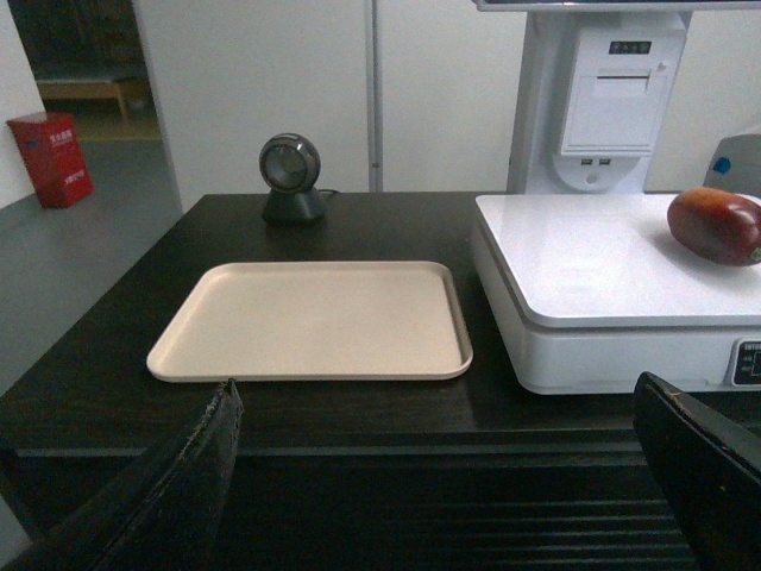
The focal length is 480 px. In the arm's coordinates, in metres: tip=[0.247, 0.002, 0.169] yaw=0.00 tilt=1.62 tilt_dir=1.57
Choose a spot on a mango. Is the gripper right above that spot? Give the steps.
Mango: at (716, 226)
Going straight down, the gripper lands: below the image
Gap right in the image ≈ 0.267 m
Gap up in the image ≈ 0.305 m
Image right, in the arm's axes = (cos(yaw), sin(yaw)) = (cos(0.00), sin(0.00)) = (1.000, 0.000)
Image up, in the arm's axes = (-sin(yaw), cos(yaw)) = (0.000, 1.000)
Move = gap right × image right + gap up × image up = 0.267 × (1.000, 0.000) + 0.305 × (0.000, 1.000) = (0.267, 0.305) m
Target = tip + move = (0.247, 0.002) + (0.267, 0.305) = (0.514, 0.307) m
Length of the move = √(0.267² + 0.305²) = 0.405 m
Lined up (within 0.02 m)? 0.405 ≥ 0.02, so no
